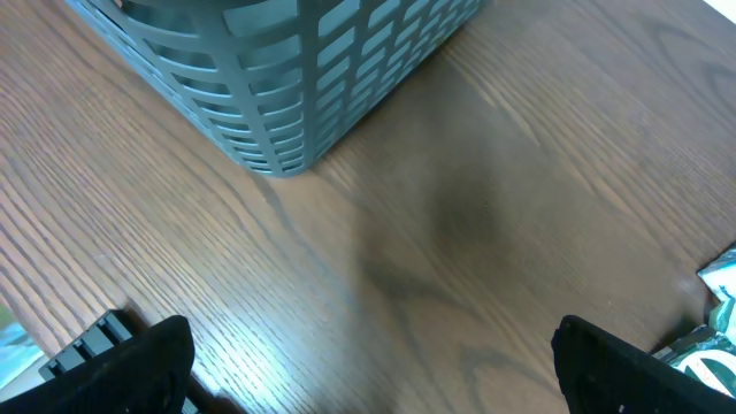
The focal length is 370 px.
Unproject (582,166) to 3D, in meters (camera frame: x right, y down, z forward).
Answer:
(0.222, -0.044, 0.390)

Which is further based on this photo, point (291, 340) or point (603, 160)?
point (603, 160)

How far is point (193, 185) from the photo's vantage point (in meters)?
0.34

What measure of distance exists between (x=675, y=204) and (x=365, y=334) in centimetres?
35.2

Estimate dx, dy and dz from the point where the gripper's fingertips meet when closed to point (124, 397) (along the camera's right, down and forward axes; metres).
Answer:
(-0.049, 0.004, -0.021)

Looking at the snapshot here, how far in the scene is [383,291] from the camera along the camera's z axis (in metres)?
0.33

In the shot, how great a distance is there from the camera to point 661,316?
354mm

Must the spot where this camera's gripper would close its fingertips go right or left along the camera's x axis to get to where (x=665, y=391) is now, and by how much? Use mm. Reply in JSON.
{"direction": "right", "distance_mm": 50}

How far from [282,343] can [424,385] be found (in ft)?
0.41

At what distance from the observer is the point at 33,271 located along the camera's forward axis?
11.94 inches

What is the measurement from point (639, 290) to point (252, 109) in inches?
15.22

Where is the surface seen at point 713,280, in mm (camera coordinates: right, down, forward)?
(332, 70, 359)

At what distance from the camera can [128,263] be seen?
0.31 meters

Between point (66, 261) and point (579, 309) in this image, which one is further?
point (579, 309)

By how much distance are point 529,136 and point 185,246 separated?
35.3 centimetres

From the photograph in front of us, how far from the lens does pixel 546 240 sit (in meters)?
0.36

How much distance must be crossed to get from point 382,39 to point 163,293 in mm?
265

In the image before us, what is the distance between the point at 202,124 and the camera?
24.0 cm

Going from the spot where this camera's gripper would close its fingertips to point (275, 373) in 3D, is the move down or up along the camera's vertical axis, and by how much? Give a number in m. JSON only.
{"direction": "down", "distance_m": 0.102}

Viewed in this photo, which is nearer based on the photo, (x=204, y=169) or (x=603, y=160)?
(x=204, y=169)

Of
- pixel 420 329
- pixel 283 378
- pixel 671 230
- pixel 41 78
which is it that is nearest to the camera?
pixel 283 378

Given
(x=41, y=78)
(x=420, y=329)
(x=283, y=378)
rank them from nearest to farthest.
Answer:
(x=283, y=378), (x=420, y=329), (x=41, y=78)

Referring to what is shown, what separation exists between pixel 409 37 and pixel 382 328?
0.760 ft

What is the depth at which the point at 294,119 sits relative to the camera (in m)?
0.21

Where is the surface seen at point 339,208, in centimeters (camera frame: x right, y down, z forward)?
(-2.9, 0.1, 34.8)

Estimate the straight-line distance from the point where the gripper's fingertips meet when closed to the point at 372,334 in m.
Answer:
0.24

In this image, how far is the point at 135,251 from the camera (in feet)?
1.04
